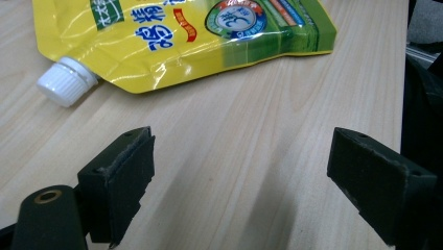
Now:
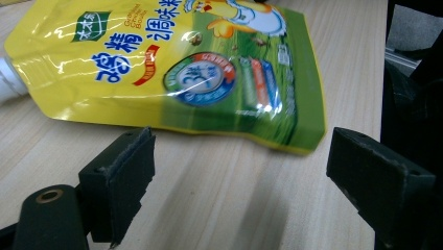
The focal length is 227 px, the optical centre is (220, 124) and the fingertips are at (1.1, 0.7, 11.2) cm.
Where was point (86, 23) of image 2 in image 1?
[100, 9]
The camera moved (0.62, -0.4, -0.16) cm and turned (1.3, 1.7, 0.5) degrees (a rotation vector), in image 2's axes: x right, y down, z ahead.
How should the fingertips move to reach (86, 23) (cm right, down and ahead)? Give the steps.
In image 1: (100, 9)
Lens distortion: small
Without the rotation = (100, 9) rotated by (-1.3, -1.7, -0.5) degrees = (92, 15)
Parallax in y = 15 - 23 = -8 px, too small to triangulate
Depth ≈ 14.1 cm
Right of the camera = (x - centre x) * depth / focal length = (86 - 220) * 14.1 / 227 = -8.3 cm
Down from the camera = (y - centre y) * depth / focal length = (23 - 124) * 14.1 / 227 = -6.3 cm
Offset = (right, down, depth) - fingertips = (-8.3, -6.3, 14.1) - (1.1, 0.7, 11.2) = (-9.4, -7.0, 2.9) cm
If I closed now, would that point be between the fingertips? no
